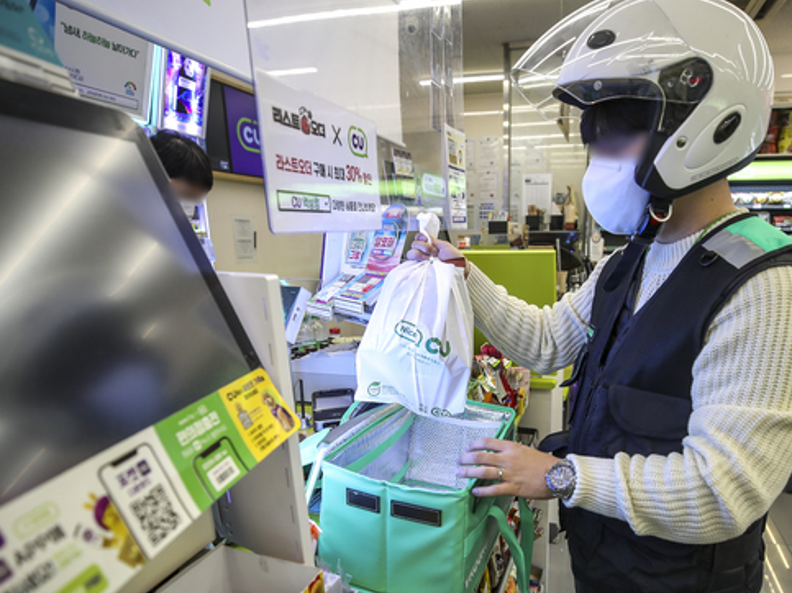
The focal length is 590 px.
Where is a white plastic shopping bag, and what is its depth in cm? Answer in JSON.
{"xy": [418, 341], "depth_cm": 108.1}
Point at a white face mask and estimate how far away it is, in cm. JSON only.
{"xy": [615, 195], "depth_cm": 98.1}
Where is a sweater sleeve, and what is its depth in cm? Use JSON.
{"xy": [732, 421], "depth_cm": 79.0}
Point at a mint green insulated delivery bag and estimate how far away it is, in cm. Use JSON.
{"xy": [415, 506], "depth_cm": 93.3}
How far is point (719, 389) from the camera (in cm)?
82.5
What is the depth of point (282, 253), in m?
1.534
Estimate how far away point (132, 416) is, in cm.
50.3
